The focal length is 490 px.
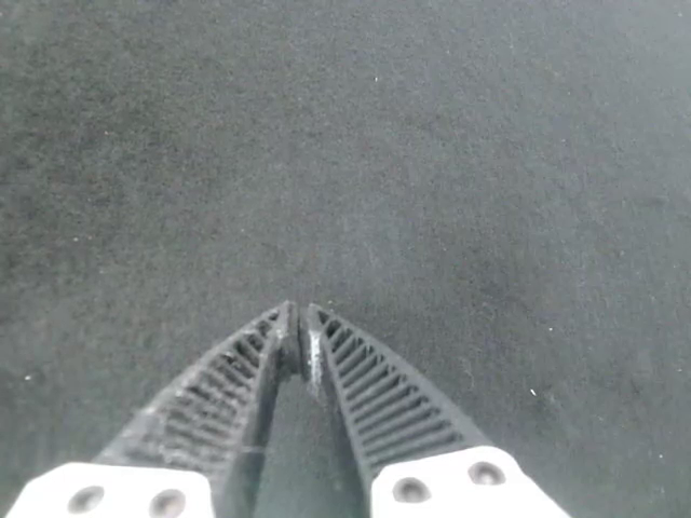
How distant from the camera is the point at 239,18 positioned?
0.209 meters

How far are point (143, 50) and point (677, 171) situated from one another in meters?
0.250

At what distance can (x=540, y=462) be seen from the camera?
17.0 centimetres

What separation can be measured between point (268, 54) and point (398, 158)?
7.0cm

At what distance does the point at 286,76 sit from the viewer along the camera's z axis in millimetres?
204

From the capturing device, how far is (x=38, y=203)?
0.160 m

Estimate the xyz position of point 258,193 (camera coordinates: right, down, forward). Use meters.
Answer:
(-0.030, -0.021, 0.181)

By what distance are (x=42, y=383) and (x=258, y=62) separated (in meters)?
0.141

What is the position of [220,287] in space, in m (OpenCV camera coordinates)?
(-0.040, 0.012, 0.165)

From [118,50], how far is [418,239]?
0.136 meters

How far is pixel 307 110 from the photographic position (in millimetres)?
200

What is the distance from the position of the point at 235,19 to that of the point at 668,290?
0.218 m

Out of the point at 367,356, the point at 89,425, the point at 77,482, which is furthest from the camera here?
the point at 89,425

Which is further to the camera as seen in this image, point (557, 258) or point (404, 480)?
point (557, 258)

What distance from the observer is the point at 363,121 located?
0.672ft

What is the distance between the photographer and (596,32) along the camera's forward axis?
0.266 metres

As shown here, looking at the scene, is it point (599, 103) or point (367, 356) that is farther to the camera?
point (599, 103)

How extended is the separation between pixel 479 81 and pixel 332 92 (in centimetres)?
7.4

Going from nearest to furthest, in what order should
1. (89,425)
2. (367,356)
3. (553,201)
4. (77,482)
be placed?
(77,482) → (367,356) → (89,425) → (553,201)

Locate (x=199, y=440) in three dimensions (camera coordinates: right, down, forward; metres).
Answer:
(-0.025, 0.033, 0.086)

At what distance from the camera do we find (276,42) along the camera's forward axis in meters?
0.209

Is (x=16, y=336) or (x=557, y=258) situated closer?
(x=16, y=336)

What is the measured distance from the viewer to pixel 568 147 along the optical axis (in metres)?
0.228
